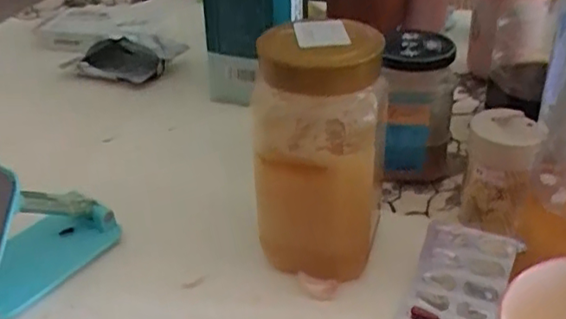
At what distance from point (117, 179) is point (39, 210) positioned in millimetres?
227

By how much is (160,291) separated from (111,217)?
7.6 centimetres

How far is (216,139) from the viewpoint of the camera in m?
0.605

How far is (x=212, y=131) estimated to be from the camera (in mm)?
593

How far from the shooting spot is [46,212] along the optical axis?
0.414 metres

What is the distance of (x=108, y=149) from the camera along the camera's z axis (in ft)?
1.947

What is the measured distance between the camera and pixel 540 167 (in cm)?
34.6

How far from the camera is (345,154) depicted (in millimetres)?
348

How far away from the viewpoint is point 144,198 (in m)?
0.656

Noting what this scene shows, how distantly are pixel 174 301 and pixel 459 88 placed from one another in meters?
0.398

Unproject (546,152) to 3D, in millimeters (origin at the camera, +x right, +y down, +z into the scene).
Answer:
(149, -4, 341)

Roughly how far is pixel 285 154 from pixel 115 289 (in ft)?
0.499

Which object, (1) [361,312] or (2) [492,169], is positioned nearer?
(1) [361,312]

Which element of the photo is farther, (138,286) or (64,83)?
(64,83)

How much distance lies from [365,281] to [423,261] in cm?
4.0

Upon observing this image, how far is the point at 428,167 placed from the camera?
0.498m

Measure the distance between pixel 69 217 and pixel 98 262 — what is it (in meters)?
0.039

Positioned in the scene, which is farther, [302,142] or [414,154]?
[414,154]

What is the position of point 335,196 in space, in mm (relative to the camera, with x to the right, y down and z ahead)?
(31, 22, 362)

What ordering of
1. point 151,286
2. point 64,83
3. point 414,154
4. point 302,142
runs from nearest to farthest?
point 302,142 < point 151,286 < point 414,154 < point 64,83

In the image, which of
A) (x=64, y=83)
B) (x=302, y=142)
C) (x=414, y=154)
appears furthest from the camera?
(x=64, y=83)

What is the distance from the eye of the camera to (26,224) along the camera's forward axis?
1.371 ft

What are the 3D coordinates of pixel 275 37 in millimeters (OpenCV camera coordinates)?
(-4, -72, 359)
